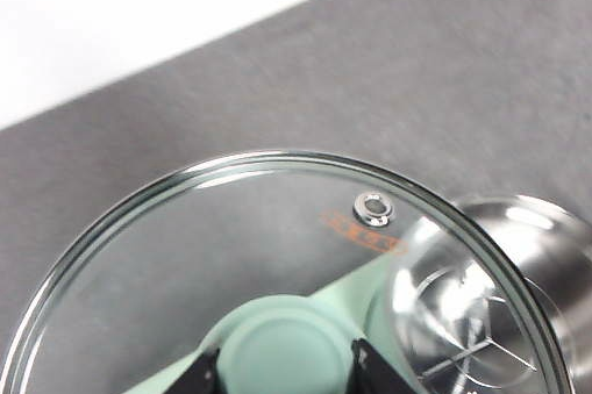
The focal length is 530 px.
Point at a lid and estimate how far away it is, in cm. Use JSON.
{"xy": [294, 238], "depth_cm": 46.1}
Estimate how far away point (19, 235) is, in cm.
46.9
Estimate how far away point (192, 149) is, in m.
0.513
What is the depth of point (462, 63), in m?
0.573
